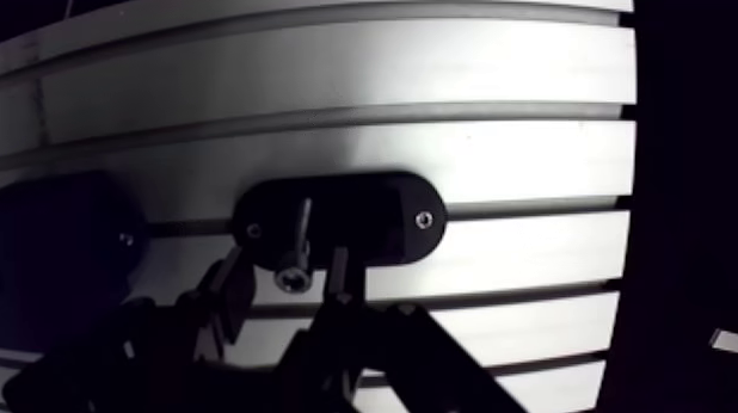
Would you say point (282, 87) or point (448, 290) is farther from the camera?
point (448, 290)

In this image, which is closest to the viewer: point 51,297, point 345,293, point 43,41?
point 345,293

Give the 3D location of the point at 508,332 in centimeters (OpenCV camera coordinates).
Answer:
(7.9, 7.1, 24.5)

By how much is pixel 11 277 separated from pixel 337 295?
157mm

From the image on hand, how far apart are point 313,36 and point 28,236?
0.159 metres

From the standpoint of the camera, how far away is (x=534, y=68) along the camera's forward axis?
208mm

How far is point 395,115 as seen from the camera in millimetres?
221

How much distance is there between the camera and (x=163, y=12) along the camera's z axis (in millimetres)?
199

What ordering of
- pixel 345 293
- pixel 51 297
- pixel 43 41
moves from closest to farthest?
pixel 345 293
pixel 51 297
pixel 43 41

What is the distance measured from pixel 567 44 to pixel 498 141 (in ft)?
0.206

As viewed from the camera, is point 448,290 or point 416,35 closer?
point 416,35

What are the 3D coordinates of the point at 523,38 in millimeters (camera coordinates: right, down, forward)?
(75, -82, 204)

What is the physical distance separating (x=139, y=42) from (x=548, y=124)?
0.707 feet

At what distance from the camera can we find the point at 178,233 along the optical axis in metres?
0.235

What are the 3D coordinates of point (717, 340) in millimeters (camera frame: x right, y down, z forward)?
(1355, 511, 1342)

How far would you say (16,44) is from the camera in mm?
198

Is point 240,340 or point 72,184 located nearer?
point 72,184

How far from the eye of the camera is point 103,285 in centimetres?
20.7

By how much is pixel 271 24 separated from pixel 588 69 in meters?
0.160

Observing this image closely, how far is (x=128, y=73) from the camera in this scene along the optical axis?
206 mm

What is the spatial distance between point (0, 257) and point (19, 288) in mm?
17

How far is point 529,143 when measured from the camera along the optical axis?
0.217m

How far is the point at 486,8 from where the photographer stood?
20.6 centimetres
